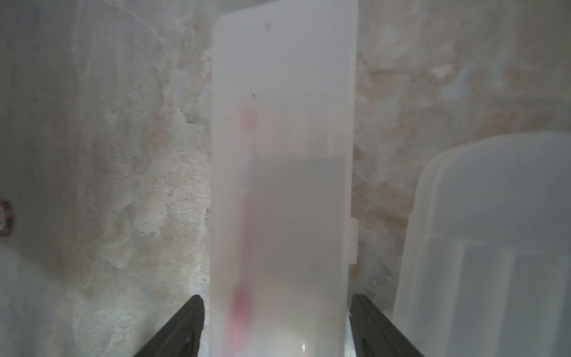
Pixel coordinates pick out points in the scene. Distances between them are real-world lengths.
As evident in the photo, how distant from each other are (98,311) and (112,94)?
180mm

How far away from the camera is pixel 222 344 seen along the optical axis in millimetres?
135

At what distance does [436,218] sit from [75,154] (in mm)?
285

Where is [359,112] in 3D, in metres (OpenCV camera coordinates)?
(0.043, -0.036, 0.105)

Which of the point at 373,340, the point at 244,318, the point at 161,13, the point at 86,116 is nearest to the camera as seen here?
the point at 373,340

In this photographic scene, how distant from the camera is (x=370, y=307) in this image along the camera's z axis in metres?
0.08

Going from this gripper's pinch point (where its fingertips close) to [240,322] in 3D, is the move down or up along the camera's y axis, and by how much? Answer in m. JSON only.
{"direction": "down", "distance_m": 0.032}

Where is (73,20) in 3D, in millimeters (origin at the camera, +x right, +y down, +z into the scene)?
(-192, -144, 187)

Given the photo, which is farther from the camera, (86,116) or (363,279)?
(86,116)

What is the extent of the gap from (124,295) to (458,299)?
0.23 m

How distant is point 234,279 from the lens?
13.1 cm

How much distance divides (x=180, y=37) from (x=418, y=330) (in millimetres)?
221

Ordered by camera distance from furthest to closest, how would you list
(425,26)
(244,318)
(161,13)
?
(161,13), (244,318), (425,26)

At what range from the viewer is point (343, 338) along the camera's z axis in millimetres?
108

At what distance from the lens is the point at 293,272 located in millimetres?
117

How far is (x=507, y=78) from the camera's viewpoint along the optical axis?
0.09 metres

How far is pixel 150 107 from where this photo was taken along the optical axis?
0.16 metres

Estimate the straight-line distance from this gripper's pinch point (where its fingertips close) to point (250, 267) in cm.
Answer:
3.7

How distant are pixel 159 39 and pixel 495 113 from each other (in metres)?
0.21

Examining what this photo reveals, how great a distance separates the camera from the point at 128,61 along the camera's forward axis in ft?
0.54

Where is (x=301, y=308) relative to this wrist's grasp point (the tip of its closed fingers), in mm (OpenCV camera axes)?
(13, 15, 20)

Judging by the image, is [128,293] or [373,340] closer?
[373,340]

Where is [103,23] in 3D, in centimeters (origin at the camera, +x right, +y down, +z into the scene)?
(-15.1, -13.1, 17.3)

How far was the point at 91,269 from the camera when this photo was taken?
0.602 ft

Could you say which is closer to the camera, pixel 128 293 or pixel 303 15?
pixel 303 15

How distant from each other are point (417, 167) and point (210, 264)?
0.14 metres

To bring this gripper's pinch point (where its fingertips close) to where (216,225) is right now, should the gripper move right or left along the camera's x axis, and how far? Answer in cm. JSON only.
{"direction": "left", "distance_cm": 4.3}
